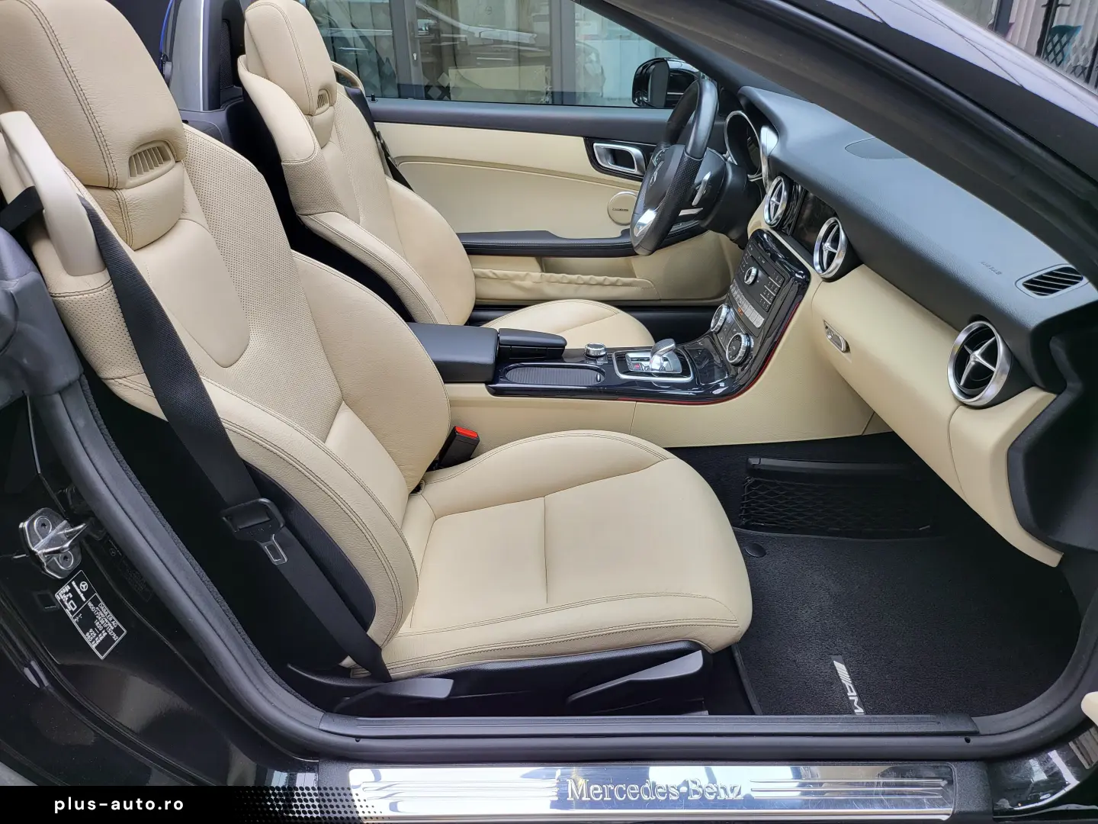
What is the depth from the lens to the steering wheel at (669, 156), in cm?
157.7
